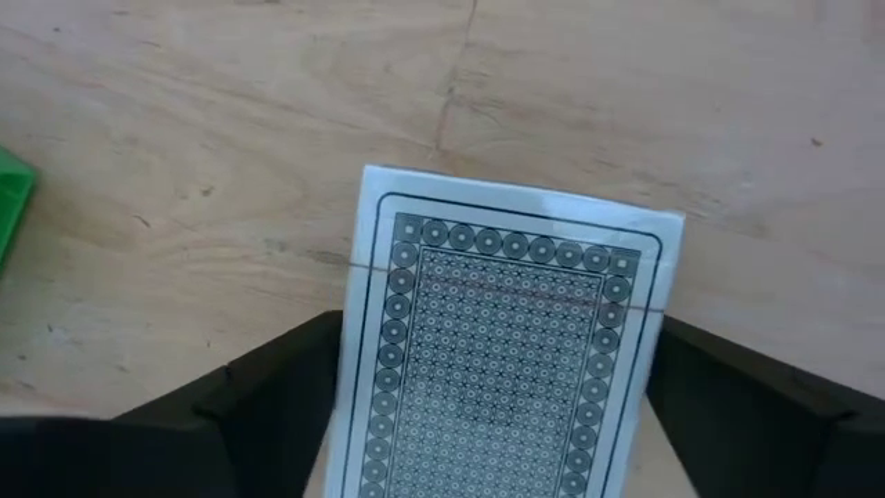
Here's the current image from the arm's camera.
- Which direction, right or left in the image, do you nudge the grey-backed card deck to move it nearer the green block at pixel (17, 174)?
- left
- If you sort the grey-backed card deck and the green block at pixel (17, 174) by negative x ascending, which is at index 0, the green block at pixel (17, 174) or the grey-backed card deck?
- the grey-backed card deck
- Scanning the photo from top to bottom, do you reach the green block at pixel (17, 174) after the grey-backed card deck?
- no
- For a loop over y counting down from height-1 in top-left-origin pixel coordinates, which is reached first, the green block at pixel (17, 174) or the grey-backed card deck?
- the grey-backed card deck
